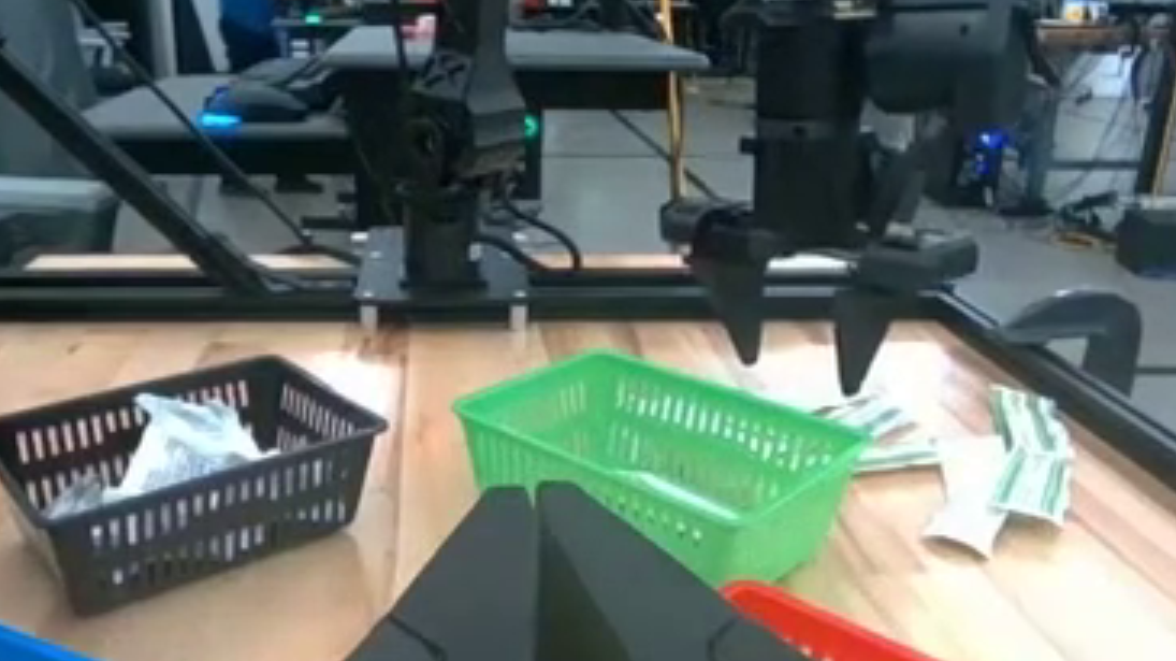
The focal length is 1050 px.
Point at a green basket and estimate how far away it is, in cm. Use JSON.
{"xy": [594, 420], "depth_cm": 54.2}
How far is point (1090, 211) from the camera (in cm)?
372.7
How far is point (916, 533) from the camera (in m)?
0.483
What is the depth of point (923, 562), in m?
0.459
